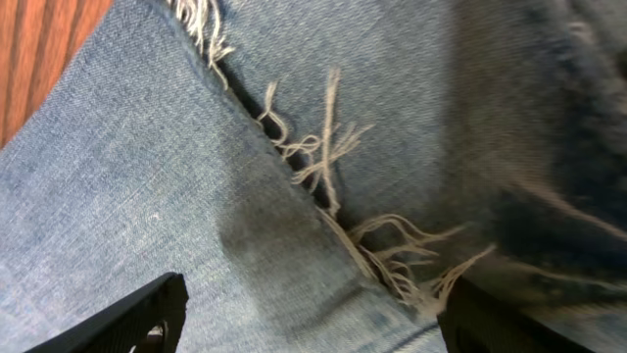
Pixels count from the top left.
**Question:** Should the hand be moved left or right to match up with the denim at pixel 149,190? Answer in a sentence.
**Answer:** With the gripper as reference, the denim at pixel 149,190 sits to the left.

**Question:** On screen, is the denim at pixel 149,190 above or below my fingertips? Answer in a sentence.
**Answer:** The denim at pixel 149,190 appears above the fingertips in the picture.

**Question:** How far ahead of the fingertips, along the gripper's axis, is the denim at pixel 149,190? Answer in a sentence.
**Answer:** Only counting the approach direction, the denim at pixel 149,190 is forward of the fingertip plane by 1.4 in.

